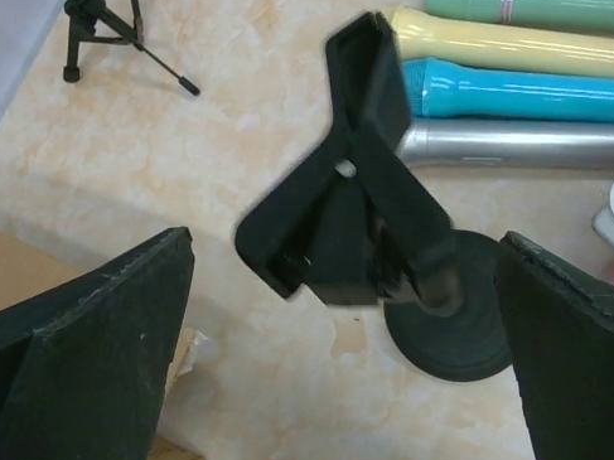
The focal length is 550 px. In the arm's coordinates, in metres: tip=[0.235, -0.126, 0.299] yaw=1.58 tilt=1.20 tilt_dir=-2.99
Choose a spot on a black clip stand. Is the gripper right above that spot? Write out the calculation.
Black clip stand: at (90, 11)
Where the gripper would land: (338, 246)
Gap right in the picture ~ -0.295 m
Gap up in the picture ~ 0.253 m
Picture right, in the arm's axes = (cos(yaw), sin(yaw)) = (cos(1.58), sin(1.58)) = (-0.009, 1.000)
Picture up, in the arm's axes = (-sin(yaw), cos(yaw)) = (-1.000, -0.009)
Move = gap right * picture right + gap up * picture up = -0.295 * (-0.009, 1.000) + 0.253 * (-1.000, -0.009) = (-0.250, -0.297) m
New position = tip + move = (0.235, -0.126) + (-0.250, -0.297) = (-0.015, -0.423) m
Length of the move = sqrt((-0.250)**2 + (-0.297)**2) = 0.388 m
Lined up (within 0.02 m)? 0.388 >= 0.02, so no
